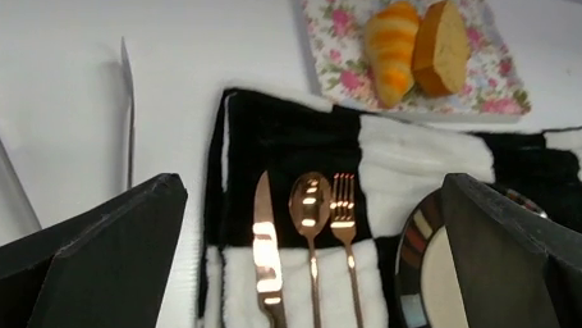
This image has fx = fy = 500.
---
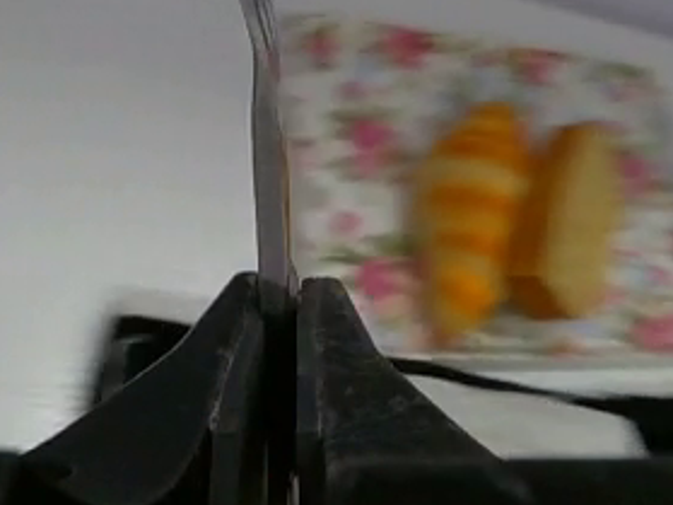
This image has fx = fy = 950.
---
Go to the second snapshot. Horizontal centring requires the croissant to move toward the left.
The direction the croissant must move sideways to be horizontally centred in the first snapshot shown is left.
